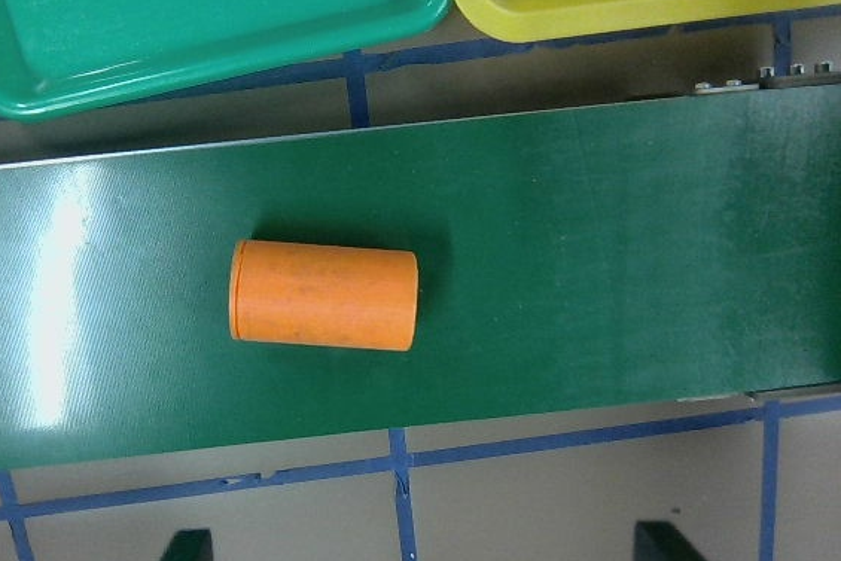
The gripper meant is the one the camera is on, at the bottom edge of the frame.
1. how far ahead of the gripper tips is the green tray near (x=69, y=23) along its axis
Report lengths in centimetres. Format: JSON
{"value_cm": 22}
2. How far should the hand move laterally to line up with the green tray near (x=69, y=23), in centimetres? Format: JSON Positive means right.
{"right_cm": -17}
